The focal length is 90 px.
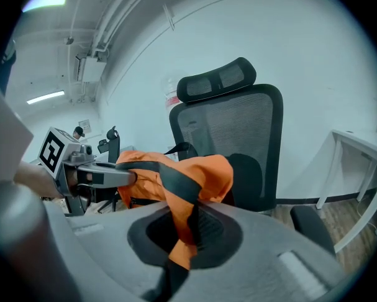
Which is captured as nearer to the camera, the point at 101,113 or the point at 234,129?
the point at 234,129

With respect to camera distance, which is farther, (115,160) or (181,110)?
(115,160)

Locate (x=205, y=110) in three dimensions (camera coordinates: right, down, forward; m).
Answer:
(0.082, -0.191, 0.418)

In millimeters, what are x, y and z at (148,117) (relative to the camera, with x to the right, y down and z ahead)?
(-576, -494, 1256)

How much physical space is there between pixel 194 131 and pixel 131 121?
1.60m

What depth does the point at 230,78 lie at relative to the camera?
334 mm

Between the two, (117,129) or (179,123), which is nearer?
(179,123)

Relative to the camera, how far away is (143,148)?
1.61m

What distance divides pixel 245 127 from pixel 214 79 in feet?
0.90

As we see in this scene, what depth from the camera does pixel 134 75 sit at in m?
1.14

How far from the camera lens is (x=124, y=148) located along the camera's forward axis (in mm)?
1648

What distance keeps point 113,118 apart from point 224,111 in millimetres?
2793

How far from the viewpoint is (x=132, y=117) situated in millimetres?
1482

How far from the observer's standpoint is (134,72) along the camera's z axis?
1.10 metres

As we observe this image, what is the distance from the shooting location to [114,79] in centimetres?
150.9

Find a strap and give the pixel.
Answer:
(183, 212)

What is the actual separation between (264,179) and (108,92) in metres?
3.42

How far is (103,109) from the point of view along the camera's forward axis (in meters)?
2.41
